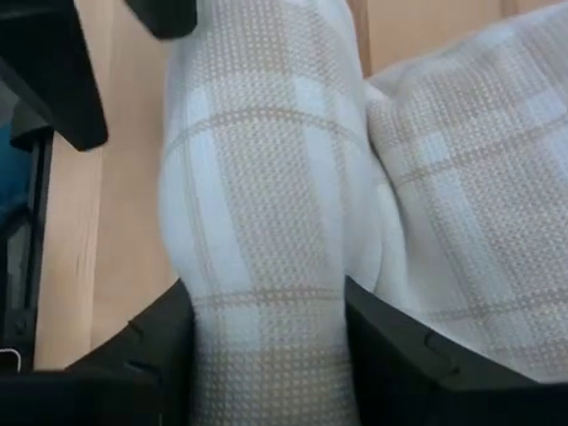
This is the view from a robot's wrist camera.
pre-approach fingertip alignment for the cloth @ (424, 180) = 5.9 cm right; 1.9 cm up.
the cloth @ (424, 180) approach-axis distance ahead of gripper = 4.6 cm.
